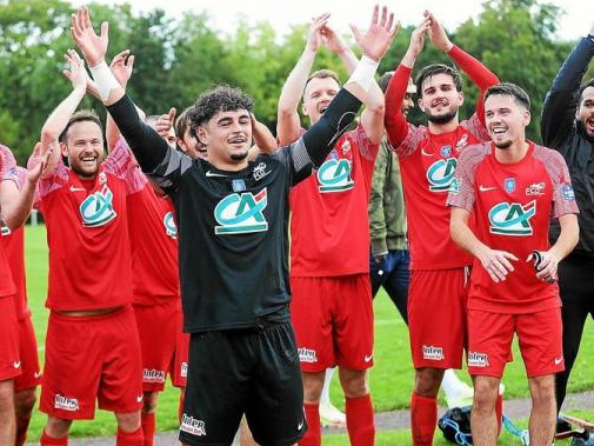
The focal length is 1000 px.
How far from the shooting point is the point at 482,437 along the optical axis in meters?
6.49

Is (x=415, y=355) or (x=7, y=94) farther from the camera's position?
(x=7, y=94)

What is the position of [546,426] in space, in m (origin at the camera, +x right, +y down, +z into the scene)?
(1.63, 1.33, 6.56)

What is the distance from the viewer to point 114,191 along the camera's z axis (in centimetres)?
701

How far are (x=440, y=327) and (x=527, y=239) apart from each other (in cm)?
96

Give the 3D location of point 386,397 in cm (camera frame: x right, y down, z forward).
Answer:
(93, 181, 1044)

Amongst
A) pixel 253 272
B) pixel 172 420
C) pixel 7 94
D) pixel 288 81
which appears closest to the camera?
pixel 253 272

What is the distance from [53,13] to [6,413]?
67511 mm

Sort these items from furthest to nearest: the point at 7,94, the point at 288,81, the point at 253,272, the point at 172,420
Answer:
the point at 7,94, the point at 172,420, the point at 288,81, the point at 253,272

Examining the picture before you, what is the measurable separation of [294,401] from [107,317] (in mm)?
1829

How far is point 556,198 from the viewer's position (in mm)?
6687

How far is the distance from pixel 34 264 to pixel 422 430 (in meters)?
21.2

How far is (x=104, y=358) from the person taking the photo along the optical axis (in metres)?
6.81

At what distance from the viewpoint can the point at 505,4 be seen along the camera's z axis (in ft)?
244

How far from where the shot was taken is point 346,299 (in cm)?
712

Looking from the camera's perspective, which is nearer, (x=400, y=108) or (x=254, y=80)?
(x=400, y=108)

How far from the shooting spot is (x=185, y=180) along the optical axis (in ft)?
18.3

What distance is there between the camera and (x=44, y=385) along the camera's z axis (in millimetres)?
6843

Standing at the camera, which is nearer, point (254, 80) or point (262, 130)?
point (262, 130)

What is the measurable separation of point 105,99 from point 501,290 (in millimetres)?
2914

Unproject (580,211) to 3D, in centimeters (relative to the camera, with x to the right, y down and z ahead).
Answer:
(210, -9, 746)

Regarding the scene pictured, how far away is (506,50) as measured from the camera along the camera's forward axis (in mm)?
70513

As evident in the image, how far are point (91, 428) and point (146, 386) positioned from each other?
228 cm
